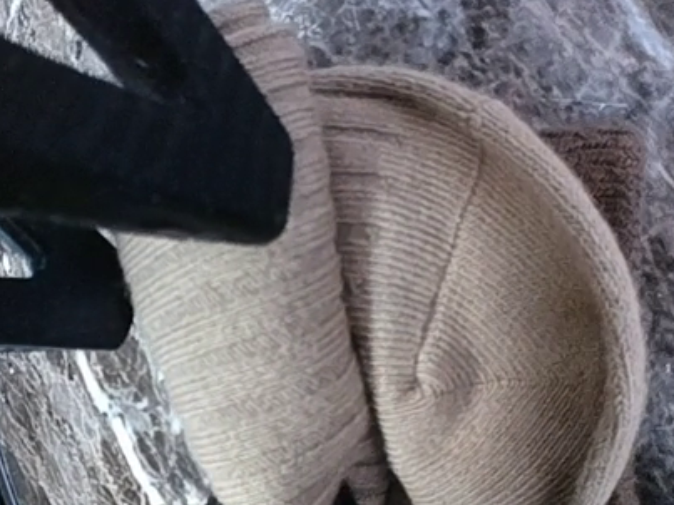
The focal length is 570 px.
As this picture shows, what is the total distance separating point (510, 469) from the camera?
0.227 feet

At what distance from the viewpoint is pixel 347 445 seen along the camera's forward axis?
0.232ft

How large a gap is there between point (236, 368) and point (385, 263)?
0.024 meters

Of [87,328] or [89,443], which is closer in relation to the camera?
[87,328]

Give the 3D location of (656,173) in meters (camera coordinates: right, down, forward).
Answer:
(0.043, -0.012, 0.070)

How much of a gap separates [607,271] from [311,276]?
35 millimetres

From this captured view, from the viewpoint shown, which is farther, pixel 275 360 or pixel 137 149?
pixel 275 360

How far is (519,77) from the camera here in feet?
0.256

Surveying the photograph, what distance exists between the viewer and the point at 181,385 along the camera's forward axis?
69 millimetres

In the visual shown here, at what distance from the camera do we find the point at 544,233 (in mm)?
68

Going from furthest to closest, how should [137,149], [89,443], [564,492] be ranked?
[89,443], [564,492], [137,149]

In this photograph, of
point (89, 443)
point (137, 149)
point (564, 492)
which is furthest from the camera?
point (89, 443)

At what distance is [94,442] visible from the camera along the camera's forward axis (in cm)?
13.4

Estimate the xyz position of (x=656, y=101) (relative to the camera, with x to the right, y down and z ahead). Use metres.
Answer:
(0.044, -0.021, 0.069)

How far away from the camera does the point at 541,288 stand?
0.227 feet

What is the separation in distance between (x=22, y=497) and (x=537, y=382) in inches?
6.80

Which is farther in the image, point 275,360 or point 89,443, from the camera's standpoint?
point 89,443

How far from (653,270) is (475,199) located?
0.027 m

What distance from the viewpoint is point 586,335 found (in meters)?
0.066

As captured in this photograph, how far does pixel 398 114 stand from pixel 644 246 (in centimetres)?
3.8

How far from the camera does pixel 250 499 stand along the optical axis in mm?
65

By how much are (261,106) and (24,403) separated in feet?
0.455

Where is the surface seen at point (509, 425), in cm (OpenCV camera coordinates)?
(2.3, 2.2, 7.0)
